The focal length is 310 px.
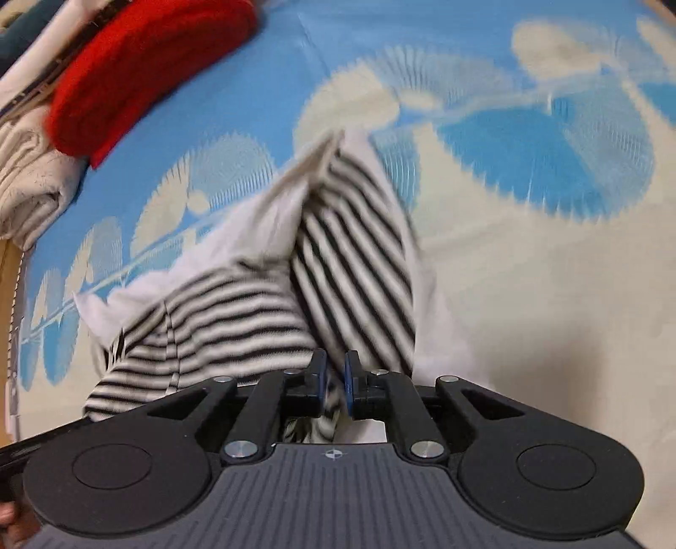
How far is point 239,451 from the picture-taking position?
0.06 m

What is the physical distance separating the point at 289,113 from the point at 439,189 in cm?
22.7

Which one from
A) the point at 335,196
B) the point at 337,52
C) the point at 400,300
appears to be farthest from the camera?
the point at 337,52

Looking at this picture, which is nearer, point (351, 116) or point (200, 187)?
point (351, 116)

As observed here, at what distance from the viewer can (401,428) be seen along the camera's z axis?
0.07 metres

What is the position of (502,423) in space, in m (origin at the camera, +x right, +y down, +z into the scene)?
(0.039, 0.032, 0.061)

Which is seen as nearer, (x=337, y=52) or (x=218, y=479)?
(x=218, y=479)

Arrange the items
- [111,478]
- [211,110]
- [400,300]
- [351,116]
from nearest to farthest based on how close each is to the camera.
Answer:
[111,478] < [400,300] < [351,116] < [211,110]

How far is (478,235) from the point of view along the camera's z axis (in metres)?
0.23

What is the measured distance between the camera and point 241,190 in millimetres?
347

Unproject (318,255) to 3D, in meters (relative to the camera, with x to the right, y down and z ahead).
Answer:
(-0.015, -0.024, 0.262)

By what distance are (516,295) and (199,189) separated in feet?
1.26

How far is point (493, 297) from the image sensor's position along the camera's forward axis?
0.707 feet

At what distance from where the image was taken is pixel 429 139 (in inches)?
10.77

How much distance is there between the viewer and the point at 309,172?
27.5cm

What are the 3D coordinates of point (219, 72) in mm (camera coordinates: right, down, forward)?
(-229, -418, 489)

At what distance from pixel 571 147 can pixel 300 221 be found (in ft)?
0.88

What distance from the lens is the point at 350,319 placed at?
239mm

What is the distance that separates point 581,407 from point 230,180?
424 mm

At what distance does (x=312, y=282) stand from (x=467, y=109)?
0.770 ft

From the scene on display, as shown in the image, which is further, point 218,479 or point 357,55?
point 357,55

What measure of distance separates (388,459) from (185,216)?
1.329 feet

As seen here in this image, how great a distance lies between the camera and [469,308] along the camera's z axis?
22.0cm
